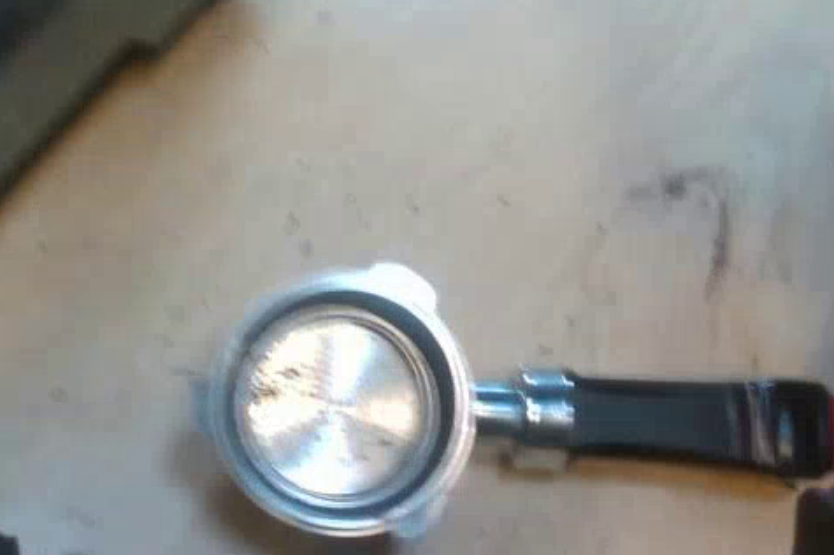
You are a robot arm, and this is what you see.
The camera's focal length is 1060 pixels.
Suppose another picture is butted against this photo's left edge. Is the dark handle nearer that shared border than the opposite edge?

no

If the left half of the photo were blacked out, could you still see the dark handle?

yes

